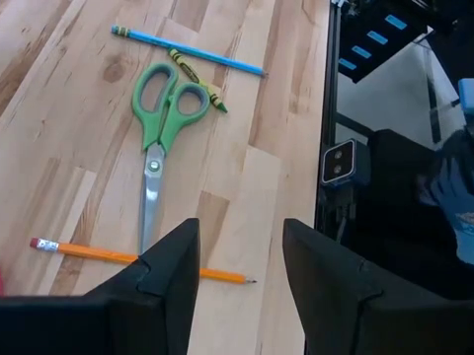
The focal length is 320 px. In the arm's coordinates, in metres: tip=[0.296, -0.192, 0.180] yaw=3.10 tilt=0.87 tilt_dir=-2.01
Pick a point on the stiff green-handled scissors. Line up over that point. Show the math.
Stiff green-handled scissors: at (160, 118)
Going straight down, the gripper lands at: (136, 287)
Gap right in the image ≈ 0.004 m
Gap up in the image ≈ 0.156 m
Image right, in the arm's axes = (cos(yaw), sin(yaw)) = (cos(3.10), sin(3.10)) = (-0.999, 0.042)
Image up, in the arm's axes = (-sin(yaw), cos(yaw)) = (-0.042, -0.999)
Move = gap right × image right + gap up × image up = 0.004 × (-0.999, 0.042) + 0.156 × (-0.042, -0.999) = (-0.011, -0.156) m
Goal = tip + move = (0.296, -0.192) + (-0.011, -0.156) = (0.285, -0.348) m
Distance to move = √((-0.011)² + (-0.156)²) = 0.156 m
Lined up to begin with (within 0.02 m)? 0.156 ≥ 0.02, so no
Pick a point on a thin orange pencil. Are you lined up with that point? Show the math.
Thin orange pencil: at (101, 252)
Going straight down, the gripper lands at: (136, 287)
Gap right in the image ≈ -0.031 m
Gap up in the image ≈ 0.024 m
Image right, in the arm's axes = (cos(yaw), sin(yaw)) = (cos(3.10), sin(3.10)) = (-0.999, 0.042)
Image up, in the arm's axes = (-sin(yaw), cos(yaw)) = (-0.042, -0.999)
Move = gap right × image right + gap up × image up = -0.031 × (-0.999, 0.042) + 0.024 × (-0.042, -0.999) = (0.030, -0.025) m
Goal = tip + move = (0.296, -0.192) + (0.030, -0.025) = (0.326, -0.217) m
Distance to move = √(0.030² + (-0.025)²) = 0.039 m
Lined up (within 0.02 m)? 0.039 ≥ 0.02, so no
